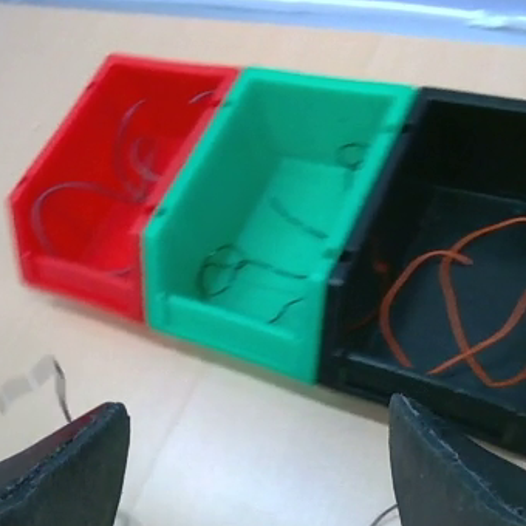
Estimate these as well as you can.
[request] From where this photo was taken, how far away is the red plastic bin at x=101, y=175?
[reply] 18.4 inches
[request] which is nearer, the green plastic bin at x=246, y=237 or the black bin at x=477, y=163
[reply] The black bin
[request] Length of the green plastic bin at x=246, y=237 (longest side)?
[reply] 7.1 inches
